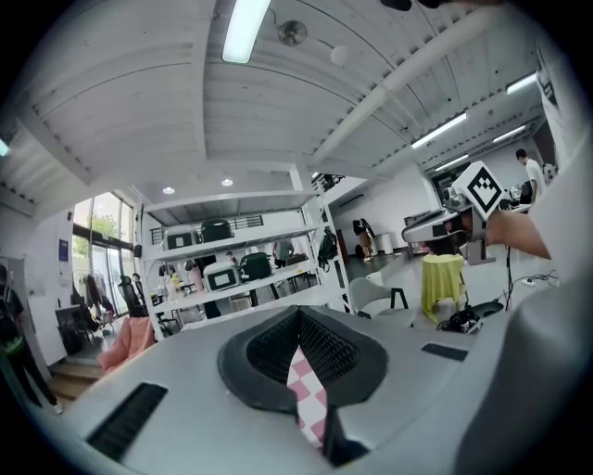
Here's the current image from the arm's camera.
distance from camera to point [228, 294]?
103.0cm.
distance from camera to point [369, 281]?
127.8cm.
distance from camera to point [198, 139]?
122.0cm.
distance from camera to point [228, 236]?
130.2cm.
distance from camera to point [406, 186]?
362.5cm.
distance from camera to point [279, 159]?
212.9cm.
